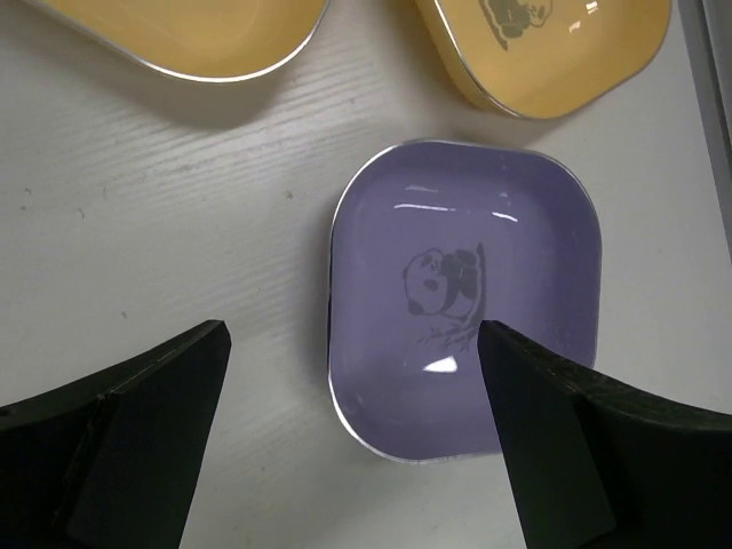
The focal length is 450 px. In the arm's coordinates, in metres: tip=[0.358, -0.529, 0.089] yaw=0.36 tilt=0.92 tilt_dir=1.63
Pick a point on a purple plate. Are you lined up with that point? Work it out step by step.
Purple plate: pixel (455, 235)
Spot straight below the gripper: (305, 312)
Error right in the picture: about 0.078 m
Error up in the picture: about 0.038 m
Picture right, in the arm's axes = (cos(yaw), sin(yaw)) = (cos(0.36), sin(0.36)) = (0.936, 0.352)
Picture up, in the arm's axes = (-sin(yaw), cos(yaw)) = (-0.352, 0.936)
Move = error right * picture right + error up * picture up = 0.078 * (0.936, 0.352) + 0.038 * (-0.352, 0.936) = (0.060, 0.063) m
Target = tip + move = (0.358, -0.529) + (0.060, 0.063) = (0.418, -0.466) m
Length of the move = sqrt(0.060^2 + 0.063^2) = 0.087 m
Lined up (within 0.02 m)? 0.087 >= 0.02, so no
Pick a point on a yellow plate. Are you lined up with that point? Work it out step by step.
Yellow plate: pixel (527, 57)
Spot straight below the gripper: (305, 312)
Error right in the picture: about 0.124 m
Error up in the picture: about 0.135 m
Picture right, in the arm's axes = (cos(yaw), sin(yaw)) = (cos(0.36), sin(0.36)) = (0.936, 0.352)
Picture up, in the arm's axes = (-sin(yaw), cos(yaw)) = (-0.352, 0.936)
Move = error right * picture right + error up * picture up = 0.124 * (0.936, 0.352) + 0.135 * (-0.352, 0.936) = (0.069, 0.170) m
Target = tip + move = (0.358, -0.529) + (0.069, 0.170) = (0.427, -0.359) m
Length of the move = sqrt(0.069^2 + 0.170^2) = 0.183 m
Lined up (within 0.02 m)? 0.183 >= 0.02, so no
